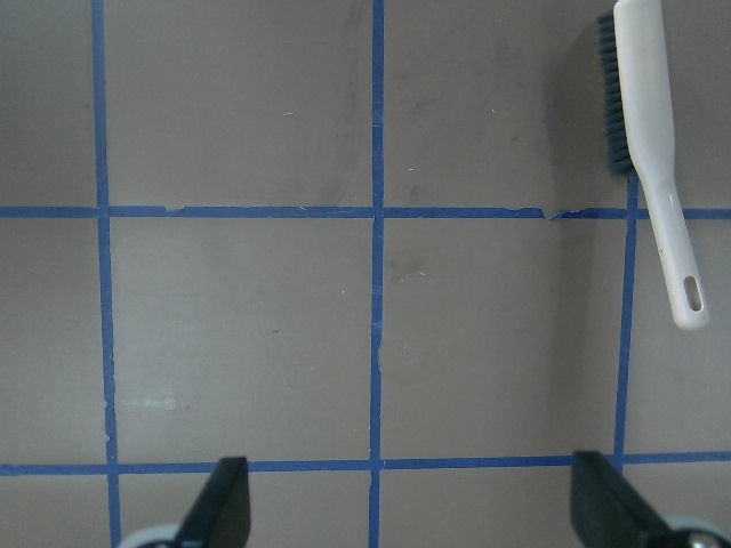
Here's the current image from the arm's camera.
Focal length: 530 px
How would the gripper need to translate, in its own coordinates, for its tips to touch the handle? To get to the handle: 23.9 centimeters right, 1.6 centimeters up and 26.5 centimeters forward.
